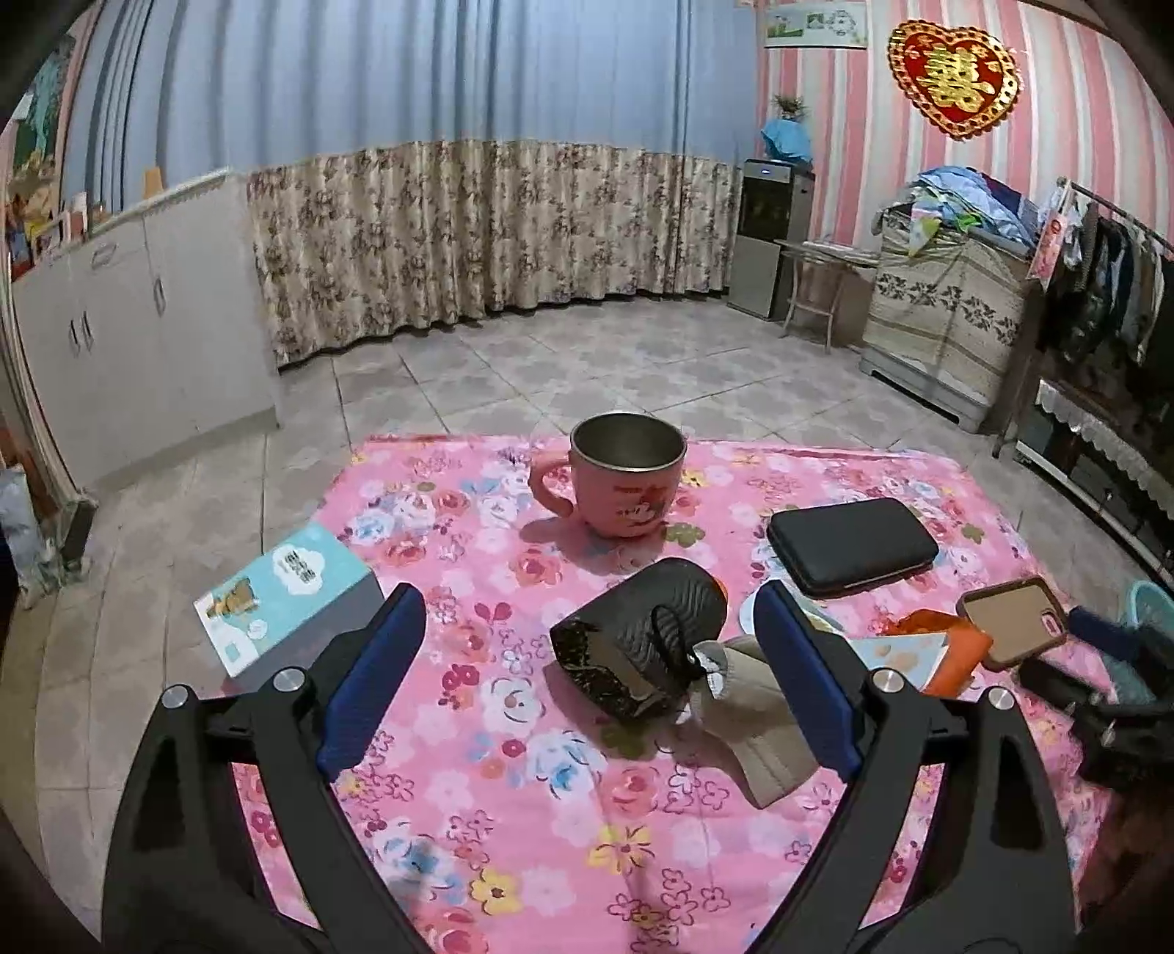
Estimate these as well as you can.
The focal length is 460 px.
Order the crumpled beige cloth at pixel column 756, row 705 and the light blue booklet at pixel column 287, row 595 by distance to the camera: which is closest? the crumpled beige cloth
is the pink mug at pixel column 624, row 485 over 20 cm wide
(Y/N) N
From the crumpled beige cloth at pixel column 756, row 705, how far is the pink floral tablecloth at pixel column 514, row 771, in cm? about 12 cm
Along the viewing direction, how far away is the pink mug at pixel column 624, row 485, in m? about 0.28 m
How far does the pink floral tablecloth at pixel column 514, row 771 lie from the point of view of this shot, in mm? about 184 mm
